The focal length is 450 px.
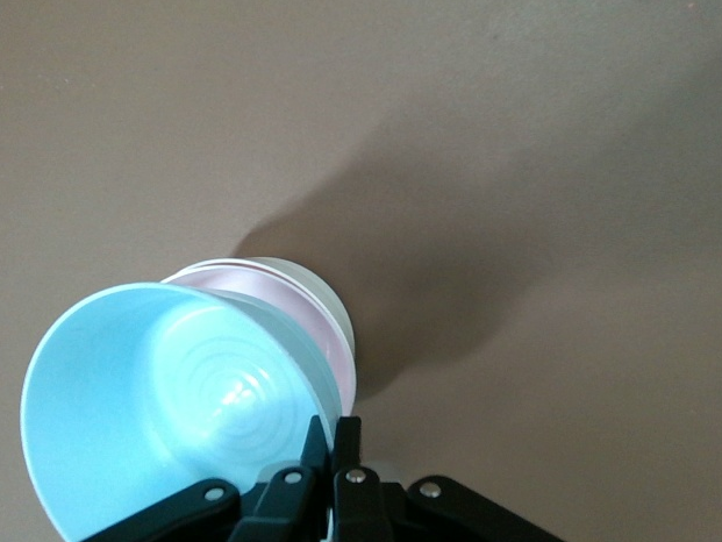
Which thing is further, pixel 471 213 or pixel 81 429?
pixel 471 213

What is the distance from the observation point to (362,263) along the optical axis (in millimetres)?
245

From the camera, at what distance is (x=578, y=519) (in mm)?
253

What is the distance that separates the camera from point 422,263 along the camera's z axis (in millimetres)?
238

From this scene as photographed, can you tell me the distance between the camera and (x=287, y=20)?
0.22 meters

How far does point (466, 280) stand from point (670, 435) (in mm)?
135

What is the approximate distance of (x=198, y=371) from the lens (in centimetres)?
18.2

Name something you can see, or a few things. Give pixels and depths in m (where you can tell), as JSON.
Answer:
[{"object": "pink bowl", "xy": [335, 340], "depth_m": 0.205}, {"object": "white bowl", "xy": [317, 287]}]

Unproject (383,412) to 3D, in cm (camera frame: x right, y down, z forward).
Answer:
(1.3, 8.3, 26.4)

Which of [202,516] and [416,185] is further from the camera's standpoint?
[416,185]

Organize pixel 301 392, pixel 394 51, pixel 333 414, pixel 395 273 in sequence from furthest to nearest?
1. pixel 395 273
2. pixel 394 51
3. pixel 301 392
4. pixel 333 414

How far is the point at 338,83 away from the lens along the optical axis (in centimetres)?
22.6

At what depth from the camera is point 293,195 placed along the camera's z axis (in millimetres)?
245

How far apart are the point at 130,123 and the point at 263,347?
6.33 inches

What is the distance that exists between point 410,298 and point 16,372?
0.28 m

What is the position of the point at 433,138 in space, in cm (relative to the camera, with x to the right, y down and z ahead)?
(3.6, -6.5, 22.3)

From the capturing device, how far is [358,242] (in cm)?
24.3

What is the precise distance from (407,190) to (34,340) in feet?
0.88
